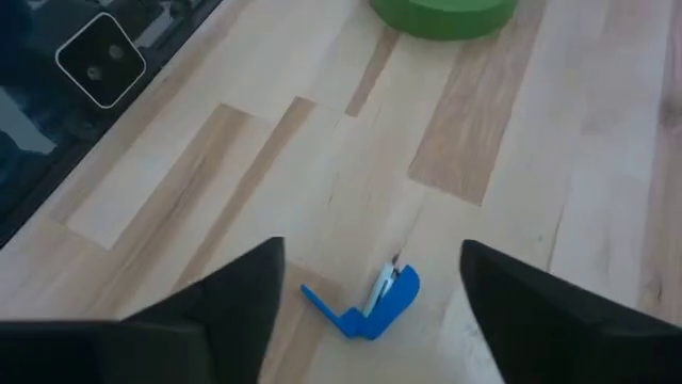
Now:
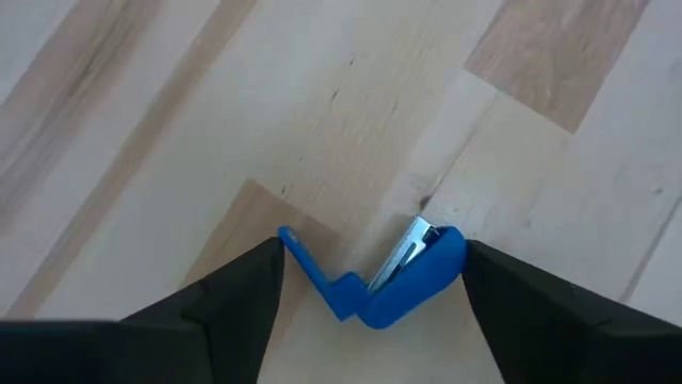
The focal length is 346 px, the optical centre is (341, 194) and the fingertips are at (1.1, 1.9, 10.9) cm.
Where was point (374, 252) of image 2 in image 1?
[367, 293]
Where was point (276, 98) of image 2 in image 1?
[294, 207]
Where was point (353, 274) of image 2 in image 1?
[354, 308]
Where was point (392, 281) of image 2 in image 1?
[376, 306]
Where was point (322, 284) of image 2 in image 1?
[334, 318]
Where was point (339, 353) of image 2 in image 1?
[351, 364]
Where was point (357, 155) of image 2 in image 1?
[348, 234]
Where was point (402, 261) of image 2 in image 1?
[380, 293]
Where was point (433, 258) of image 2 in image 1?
[401, 285]
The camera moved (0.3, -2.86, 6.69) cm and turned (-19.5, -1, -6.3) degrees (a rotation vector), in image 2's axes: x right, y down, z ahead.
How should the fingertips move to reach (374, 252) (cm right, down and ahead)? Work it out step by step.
Match in image 1: (367, 293)
Lens distortion: small
With the camera's turn undone = (367, 293) rotated by (19.5, 1, 6.3) degrees = (368, 175)
Disparity in y = 175 - 252 = -77 px
Pixels from centre = 175 - 194 = -19 px
Depth = (focal length × move down - pixels from centre × move ahead) / disparity = (346 × (-2.86) - (-19) × 6.69) / (-77) = (-989.56 - (-127.11)) / (-77) = -862.45 / (-77) = 11.2 cm
Right of the camera = (x - centre x) × depth / focal length = (374 - 341) × 11.2 / 346 = 1.1 cm
Down from the camera = (y - centre y) × depth / focal length = (252 - 194) × 11.2 / 346 = 1.9 cm
Offset = (right, down, depth) - fingertips = (1.1, 1.9, 11.2) - (1.1, 1.9, 10.9) = (0.0, 0.0, 0.3) cm
Is that point where the fingertips would close? yes
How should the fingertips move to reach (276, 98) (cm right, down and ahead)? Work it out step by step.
Match in image 1: (294, 207)
Lens distortion: small
With the camera's turn undone = (294, 207) rotated by (19.5, 1, 6.3) degrees = (304, 81)
Disparity in x = 304 - 276 = 28 px
Pixels from centre = 304 - 341 = -37 px
Depth = (focal length × move right - pixels from centre × move ahead) / disparity = (346 × 0.3 - (-37) × 6.69) / 28 = (103.8 - (-247.53)) / 28 = 351.33 / 28 = 12.5 cm
Right of the camera = (x - centre x) × depth / focal length = (276 - 341) × 12.5 / 346 = -2.3 cm
Down from the camera = (y - centre y) × depth / focal length = (98 - 194) × 12.5 / 346 = -3.5 cm
Offset = (right, down, depth) - fingertips = (-2.3, -3.5, 12.5) - (1.1, 1.9, 10.9) = (-3.4, -5.4, 1.6) cm
Is that point where the fingertips would close? no
